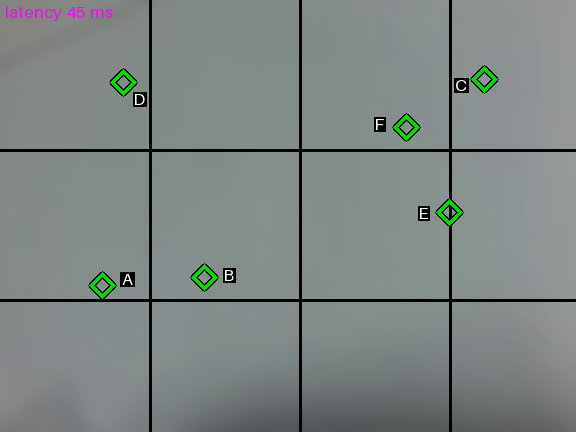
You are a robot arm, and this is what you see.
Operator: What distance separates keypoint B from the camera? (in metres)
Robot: ~0.339 meters.
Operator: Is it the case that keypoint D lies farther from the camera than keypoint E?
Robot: Yep.
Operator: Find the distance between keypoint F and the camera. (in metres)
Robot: ~0.306 meters.
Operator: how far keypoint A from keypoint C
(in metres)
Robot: ~0.176 meters.
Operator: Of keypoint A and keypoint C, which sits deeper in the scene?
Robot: Keypoint A.
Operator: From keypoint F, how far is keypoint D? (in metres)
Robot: ~0.156 meters.
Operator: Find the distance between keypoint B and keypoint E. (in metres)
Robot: ~0.101 meters.
